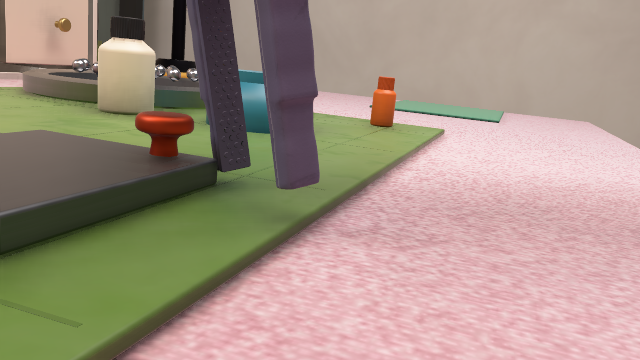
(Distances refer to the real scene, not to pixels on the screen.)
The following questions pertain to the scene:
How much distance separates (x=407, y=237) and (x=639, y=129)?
2276mm

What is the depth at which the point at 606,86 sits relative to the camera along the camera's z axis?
2.164 m

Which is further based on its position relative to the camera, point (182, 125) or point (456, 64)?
point (456, 64)

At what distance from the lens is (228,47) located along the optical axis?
0.272m

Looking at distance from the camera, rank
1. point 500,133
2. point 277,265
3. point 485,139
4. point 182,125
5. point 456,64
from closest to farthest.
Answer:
point 277,265 < point 182,125 < point 485,139 < point 500,133 < point 456,64

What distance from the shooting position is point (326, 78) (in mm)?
2553

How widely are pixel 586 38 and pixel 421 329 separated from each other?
7.655 ft

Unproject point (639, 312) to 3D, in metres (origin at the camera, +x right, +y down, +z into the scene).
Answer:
(0.112, 0.046, 0.189)

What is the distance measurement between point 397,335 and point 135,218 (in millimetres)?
117

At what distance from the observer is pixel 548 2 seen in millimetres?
2184

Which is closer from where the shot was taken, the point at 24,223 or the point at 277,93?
the point at 24,223

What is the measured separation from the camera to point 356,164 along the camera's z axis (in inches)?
15.13

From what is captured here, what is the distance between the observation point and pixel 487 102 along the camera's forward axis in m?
2.326

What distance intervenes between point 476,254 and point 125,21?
42.3 centimetres

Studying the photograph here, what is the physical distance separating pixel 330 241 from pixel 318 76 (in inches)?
94.07

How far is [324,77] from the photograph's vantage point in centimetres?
255.6

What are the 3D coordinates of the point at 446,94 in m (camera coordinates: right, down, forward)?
(0.558, -0.377, 2.379)

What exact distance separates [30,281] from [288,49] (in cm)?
12.1

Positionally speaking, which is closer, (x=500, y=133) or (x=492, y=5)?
(x=500, y=133)

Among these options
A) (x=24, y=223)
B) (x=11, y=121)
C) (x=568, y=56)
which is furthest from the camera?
(x=568, y=56)

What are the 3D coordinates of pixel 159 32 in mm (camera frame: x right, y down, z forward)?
(-839, -771, 2819)

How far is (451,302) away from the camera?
182 millimetres

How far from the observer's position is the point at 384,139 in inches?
21.28
